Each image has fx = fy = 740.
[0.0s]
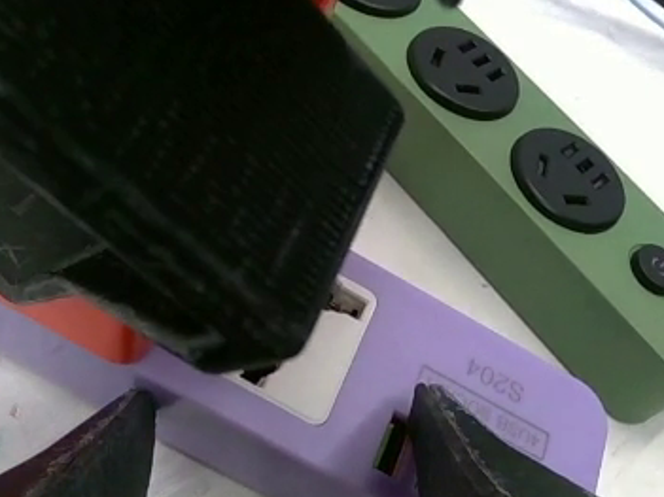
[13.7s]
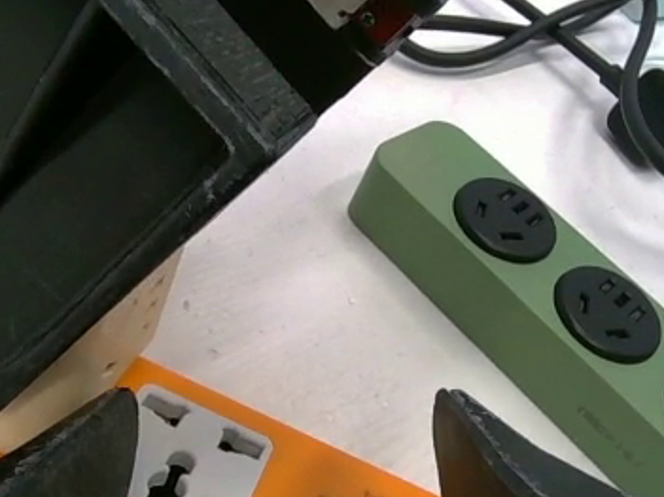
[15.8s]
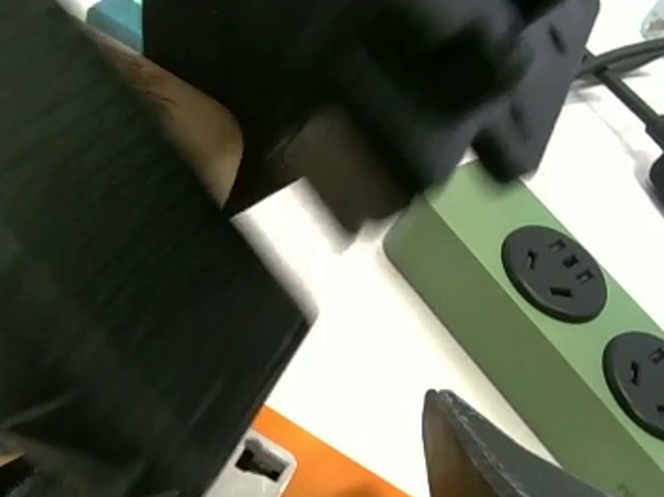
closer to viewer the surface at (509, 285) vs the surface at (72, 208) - the surface at (72, 208)
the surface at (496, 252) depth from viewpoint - 22.1 centimetres
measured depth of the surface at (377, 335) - 21.9 centimetres
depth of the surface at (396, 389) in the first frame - 15.2 centimetres
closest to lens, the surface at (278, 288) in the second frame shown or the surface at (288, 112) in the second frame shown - the surface at (288, 112) in the second frame shown
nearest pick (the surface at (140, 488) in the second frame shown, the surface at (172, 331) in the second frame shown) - the surface at (140, 488) in the second frame shown
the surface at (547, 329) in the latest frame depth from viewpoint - 20.9 centimetres
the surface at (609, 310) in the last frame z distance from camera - 22.1 centimetres
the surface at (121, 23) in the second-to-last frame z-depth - 7.3 centimetres
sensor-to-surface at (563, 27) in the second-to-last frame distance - 35.9 centimetres
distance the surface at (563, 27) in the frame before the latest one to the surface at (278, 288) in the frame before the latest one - 21.6 centimetres
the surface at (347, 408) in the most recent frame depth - 20.0 centimetres
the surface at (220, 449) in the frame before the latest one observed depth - 15.6 centimetres
